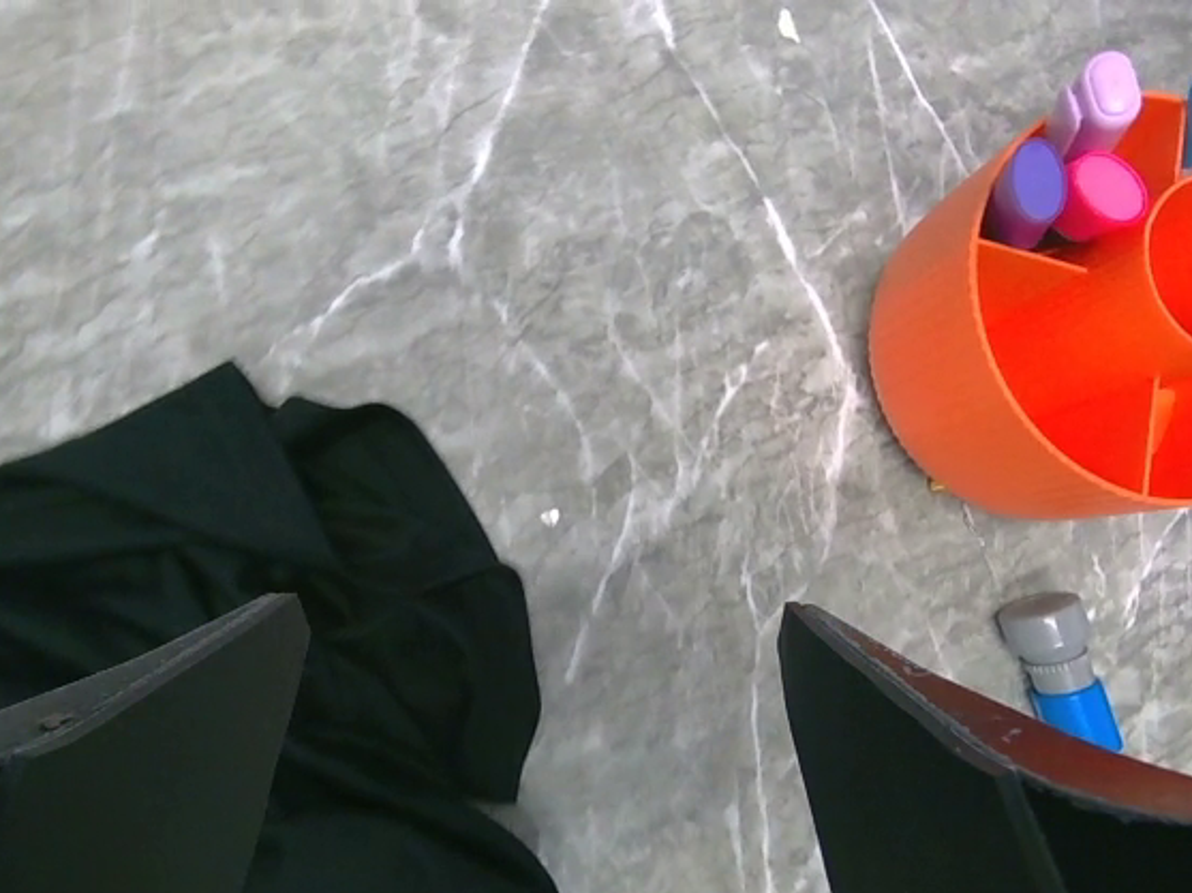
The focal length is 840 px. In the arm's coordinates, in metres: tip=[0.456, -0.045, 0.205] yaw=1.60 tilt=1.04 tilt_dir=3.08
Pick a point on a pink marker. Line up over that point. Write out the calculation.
Pink marker: pixel (1101, 106)
Spot straight below the gripper: (491, 632)
Gap right in the image ≈ 0.171 m
Gap up in the image ≈ 0.157 m
Image right, in the arm's axes = (cos(yaw), sin(yaw)) = (cos(1.60), sin(1.60)) = (-0.029, 1.000)
Image up, in the arm's axes = (-sin(yaw), cos(yaw)) = (-1.000, -0.029)
Move = gap right × image right + gap up × image up = 0.171 × (-0.029, 1.000) + 0.157 × (-1.000, -0.029) = (-0.162, 0.166) m
Target = tip + move = (0.456, -0.045) + (-0.162, 0.166) = (0.294, 0.121) m
Length of the move = √((-0.162)² + 0.166²) = 0.232 m
Lined up before moving (within 0.02 m)? 0.232 ≥ 0.02, so no
